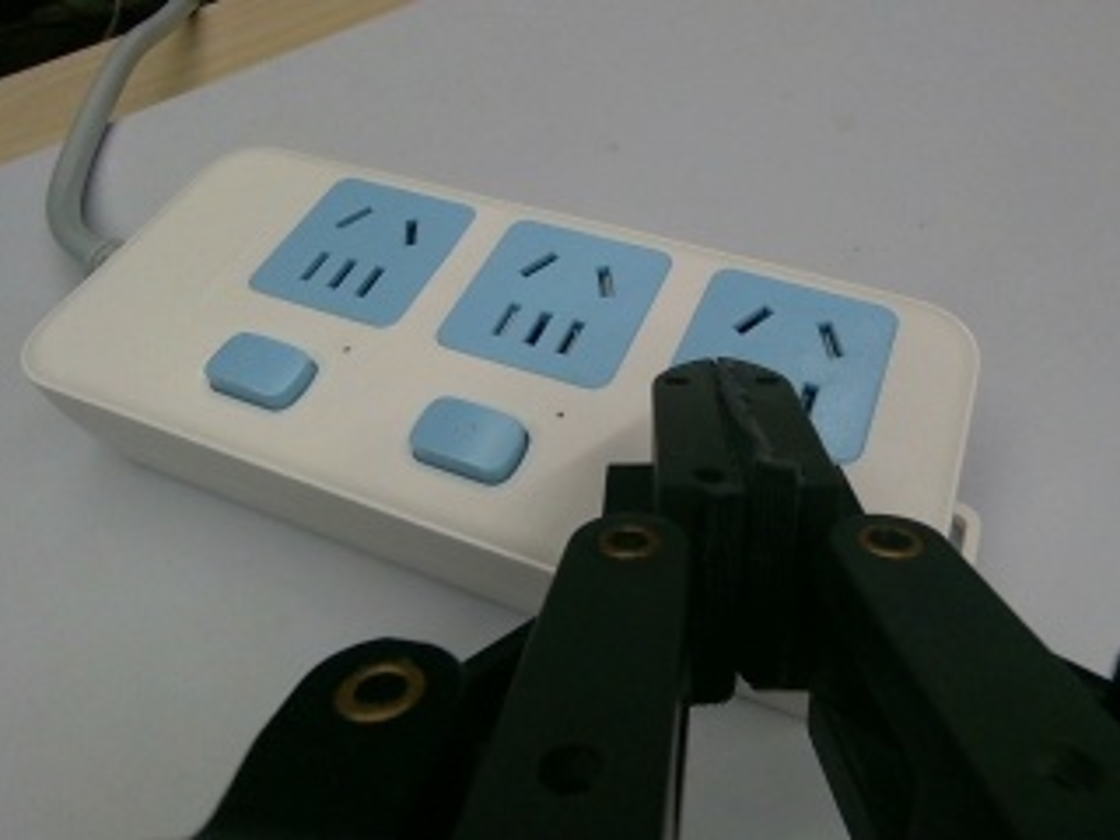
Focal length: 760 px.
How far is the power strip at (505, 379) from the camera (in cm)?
14.5
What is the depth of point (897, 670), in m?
0.06
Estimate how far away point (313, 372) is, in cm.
13.2
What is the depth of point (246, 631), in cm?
13.7
